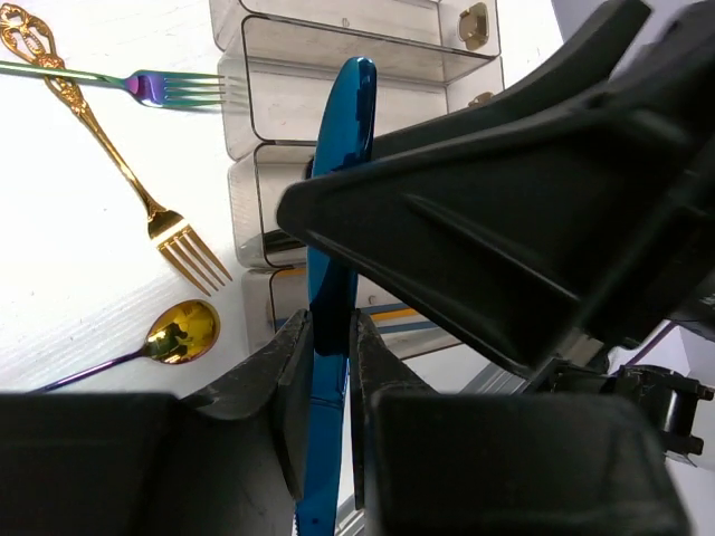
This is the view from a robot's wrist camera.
Camera-to-point at column 686, row 120 range? About 3.5 in.
Camera-to-point at column 104, row 474 range? About 1.2 in.
Camera-to-point at column 167, row 439 range? About 1.6 in.
Camera-to-point at column 86, row 58 range? About 10.7 in.
